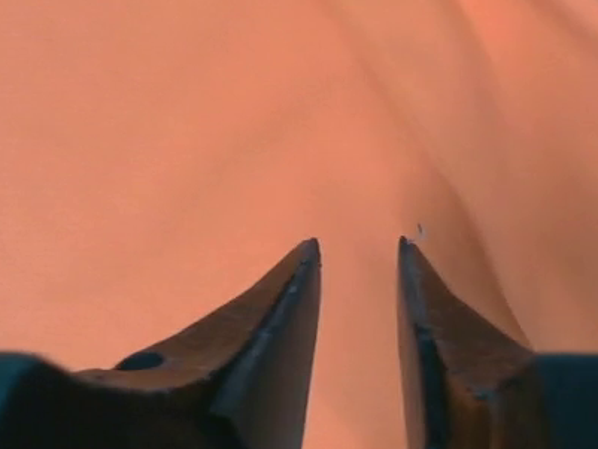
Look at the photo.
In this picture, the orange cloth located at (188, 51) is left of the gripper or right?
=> left
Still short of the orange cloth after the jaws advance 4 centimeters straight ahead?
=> Yes.
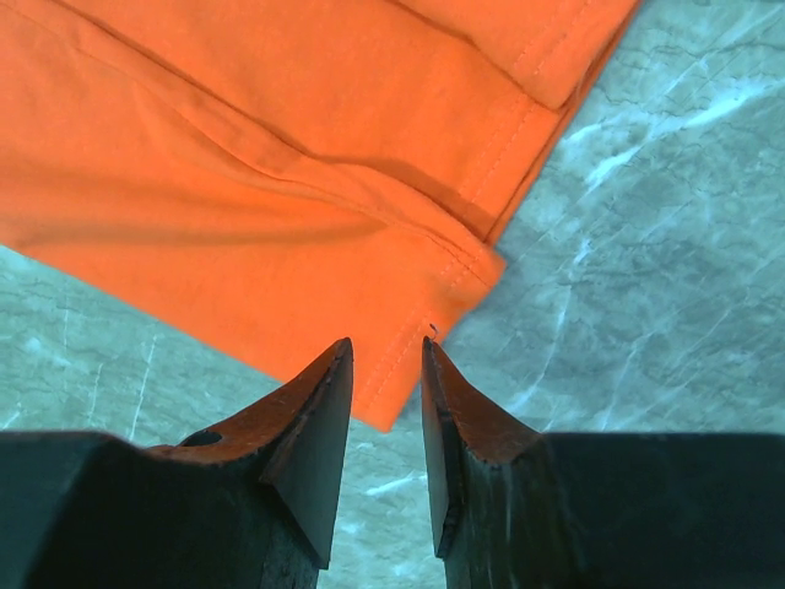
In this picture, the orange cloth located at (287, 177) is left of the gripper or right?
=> left
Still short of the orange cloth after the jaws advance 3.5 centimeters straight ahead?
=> Yes.
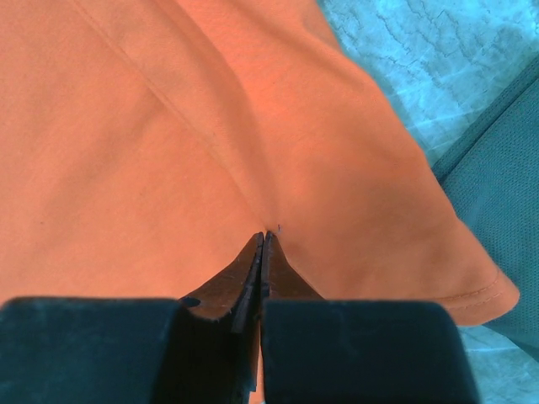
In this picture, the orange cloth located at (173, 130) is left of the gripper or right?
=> left
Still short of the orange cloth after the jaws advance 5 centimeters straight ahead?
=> No.
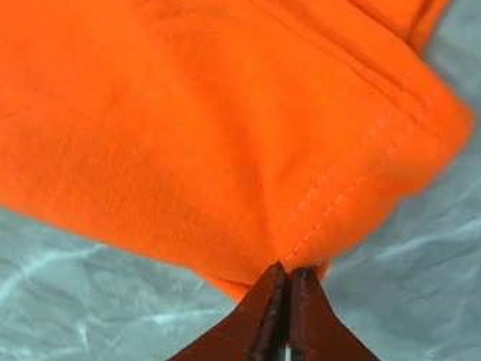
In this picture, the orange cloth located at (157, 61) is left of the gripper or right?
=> left
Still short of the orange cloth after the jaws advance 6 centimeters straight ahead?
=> No.
